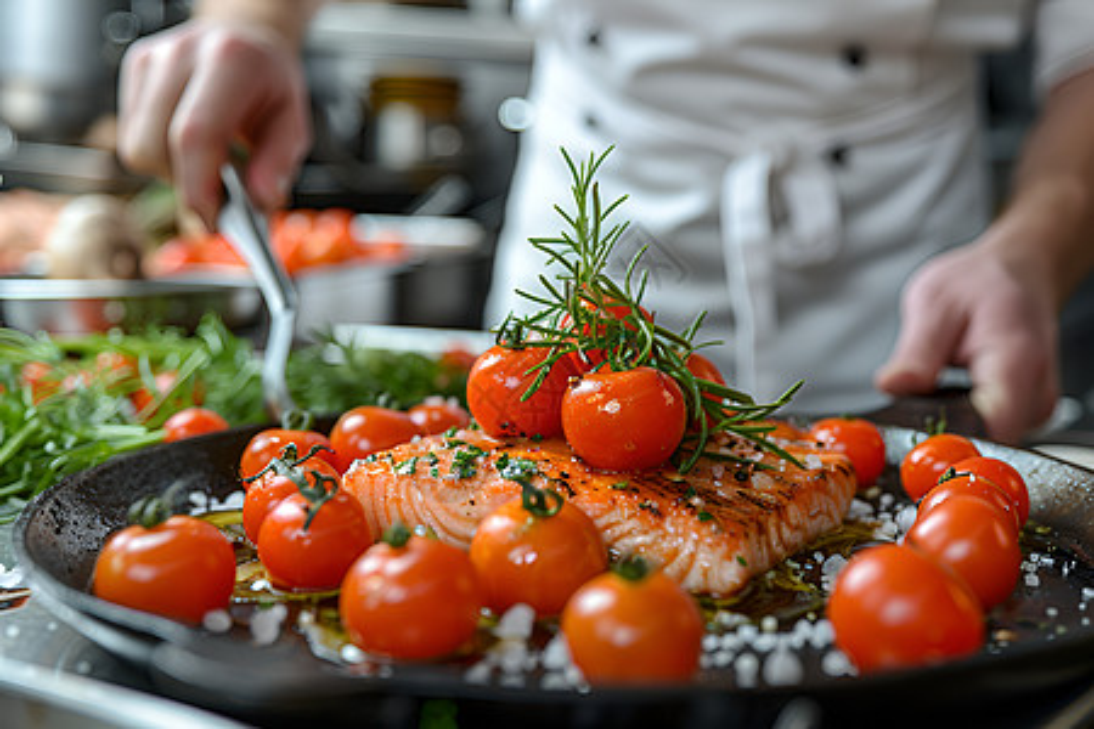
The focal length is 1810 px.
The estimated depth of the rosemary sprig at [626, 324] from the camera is 19.3 inches.
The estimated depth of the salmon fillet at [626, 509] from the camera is 18.6 inches.
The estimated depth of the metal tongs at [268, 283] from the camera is 26.5 inches.
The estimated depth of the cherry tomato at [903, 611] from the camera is 15.6 inches.
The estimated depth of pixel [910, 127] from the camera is 30.9 inches.
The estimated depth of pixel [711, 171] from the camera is 31.4 inches.
